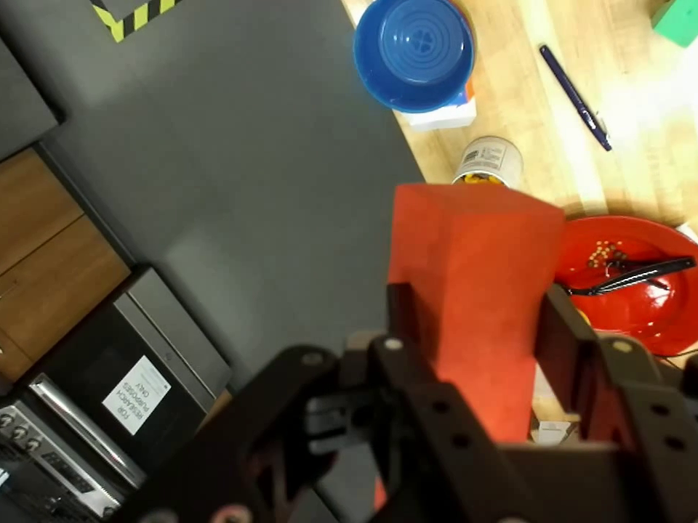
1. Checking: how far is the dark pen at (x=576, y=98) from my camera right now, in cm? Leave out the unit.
56.5
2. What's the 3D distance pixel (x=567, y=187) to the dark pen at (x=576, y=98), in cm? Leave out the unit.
11.6
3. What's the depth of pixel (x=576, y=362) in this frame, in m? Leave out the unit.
0.130
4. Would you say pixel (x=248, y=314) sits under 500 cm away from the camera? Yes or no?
yes
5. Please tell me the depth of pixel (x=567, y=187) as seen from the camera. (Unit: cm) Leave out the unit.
64.0
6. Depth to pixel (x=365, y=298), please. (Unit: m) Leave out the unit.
2.359
